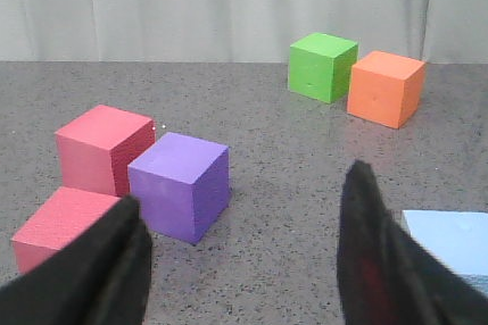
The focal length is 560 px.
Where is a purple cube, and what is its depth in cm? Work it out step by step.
Location: (179, 177)
Endpoints: (166, 234), (190, 136)
Size in pixels = sqrt((190 - 166)**2 + (234 - 136)**2) = 101 px
Real size ~ 8.4 cm
Distance from the camera = focal length * real size / size in pixels = 560 * 8.4 / 101 = 46.6 cm
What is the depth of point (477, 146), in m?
0.583
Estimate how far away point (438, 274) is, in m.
0.085
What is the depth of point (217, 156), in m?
0.455
